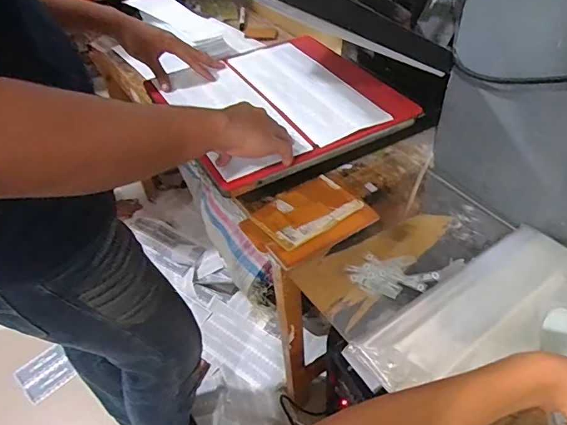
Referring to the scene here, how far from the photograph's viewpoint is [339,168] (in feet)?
2.745

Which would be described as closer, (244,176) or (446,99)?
(244,176)

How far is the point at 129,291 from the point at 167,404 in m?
0.359

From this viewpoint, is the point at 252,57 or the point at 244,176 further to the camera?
the point at 252,57

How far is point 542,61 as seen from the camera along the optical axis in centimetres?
58.2

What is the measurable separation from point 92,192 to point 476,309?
0.480 meters

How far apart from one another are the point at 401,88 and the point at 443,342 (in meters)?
0.678

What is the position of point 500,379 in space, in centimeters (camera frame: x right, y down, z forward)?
(17.4, 13.4, 34.4)

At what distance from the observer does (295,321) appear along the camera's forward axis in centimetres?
96.4

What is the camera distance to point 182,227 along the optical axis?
189.0cm

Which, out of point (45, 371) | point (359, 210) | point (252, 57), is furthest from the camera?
point (45, 371)

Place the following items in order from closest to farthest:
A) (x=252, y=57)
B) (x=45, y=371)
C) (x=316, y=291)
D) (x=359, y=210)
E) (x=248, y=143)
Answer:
(x=248, y=143) → (x=316, y=291) → (x=359, y=210) → (x=252, y=57) → (x=45, y=371)

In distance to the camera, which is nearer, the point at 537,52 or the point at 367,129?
the point at 537,52

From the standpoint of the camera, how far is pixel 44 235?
23.43 inches

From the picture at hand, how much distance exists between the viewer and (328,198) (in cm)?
76.9

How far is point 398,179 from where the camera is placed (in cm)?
82.4

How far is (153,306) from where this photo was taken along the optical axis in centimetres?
77.7

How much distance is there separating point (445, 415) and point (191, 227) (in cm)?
164.8

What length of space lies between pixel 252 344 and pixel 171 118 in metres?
1.079

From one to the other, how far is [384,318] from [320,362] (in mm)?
599

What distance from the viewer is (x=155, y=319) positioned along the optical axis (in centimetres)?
79.0

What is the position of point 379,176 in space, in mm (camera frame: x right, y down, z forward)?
(181, -68, 827)

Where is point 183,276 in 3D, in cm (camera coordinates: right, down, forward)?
(-36.6, 23.5, 166.3)
